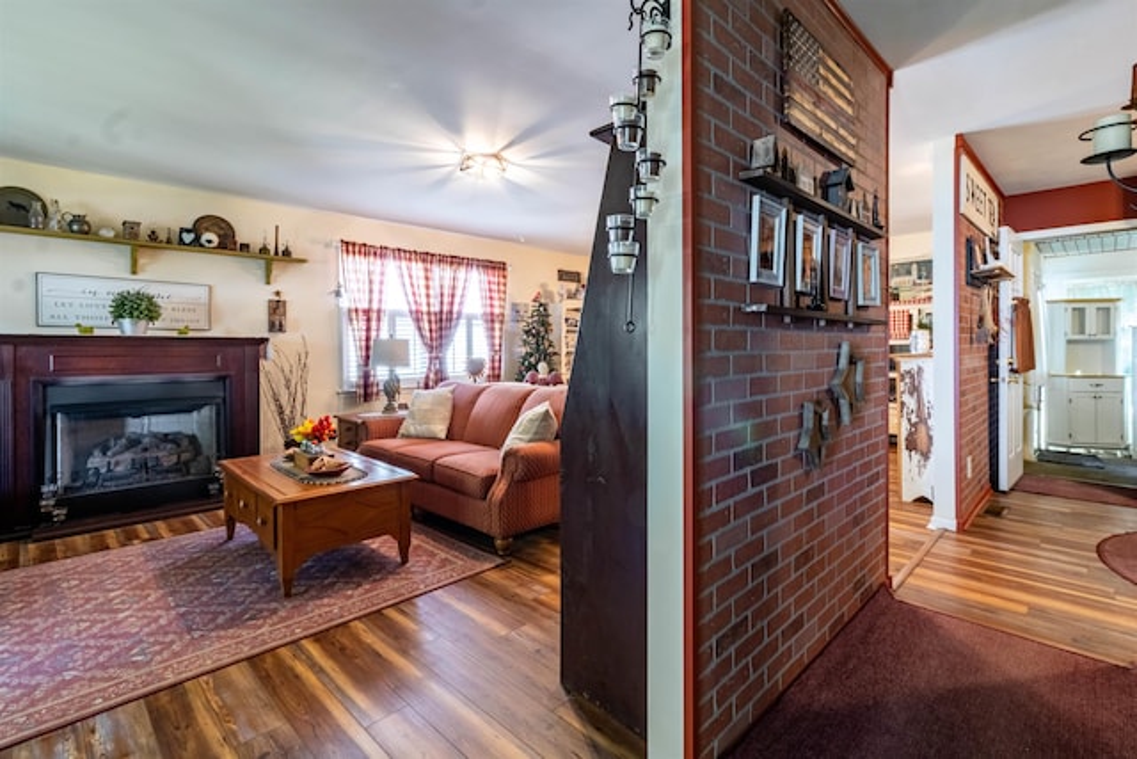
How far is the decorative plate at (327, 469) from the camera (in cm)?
290.9
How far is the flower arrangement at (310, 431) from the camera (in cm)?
308.0
